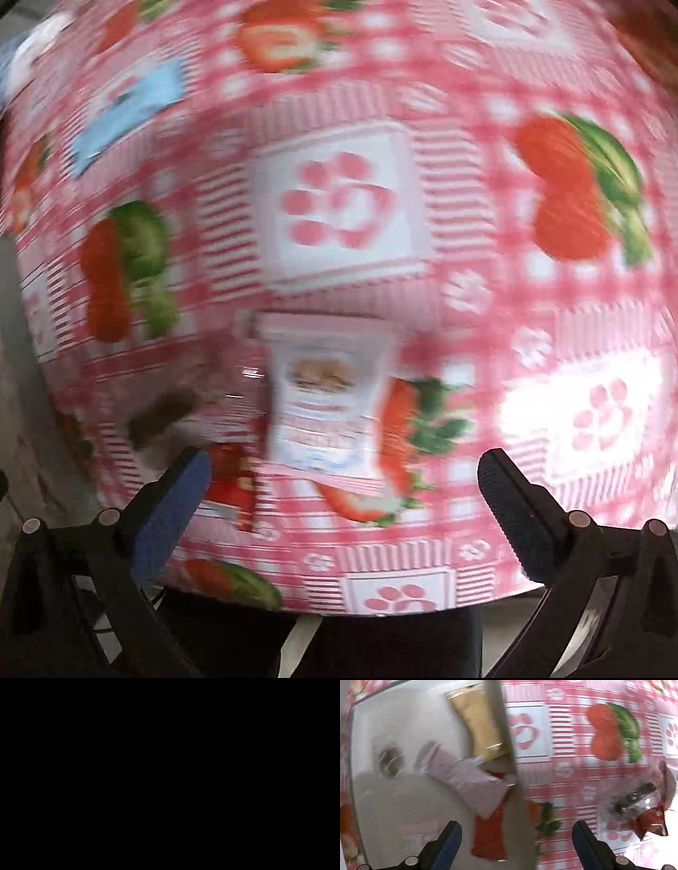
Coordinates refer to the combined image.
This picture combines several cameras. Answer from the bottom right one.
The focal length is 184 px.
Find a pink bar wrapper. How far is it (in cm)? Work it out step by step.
Pixel: (467, 781)
Edge pixels: (452, 791), (471, 758)
Size in the image = √((471 - 452)² + (791 - 758)²) = 38 px
Real size ≈ 4.0 cm
Depth = focal length × real size / size in the image = 184 × 4.0 / 38 = 19.4 cm
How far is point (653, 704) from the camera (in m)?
0.210
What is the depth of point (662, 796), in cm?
20.2
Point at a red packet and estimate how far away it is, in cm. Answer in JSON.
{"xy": [490, 835], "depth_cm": 17.9}
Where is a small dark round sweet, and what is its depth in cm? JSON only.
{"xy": [390, 759], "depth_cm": 16.9}
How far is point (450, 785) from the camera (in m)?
0.190
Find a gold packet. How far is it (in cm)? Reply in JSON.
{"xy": [481, 725], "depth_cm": 18.2}
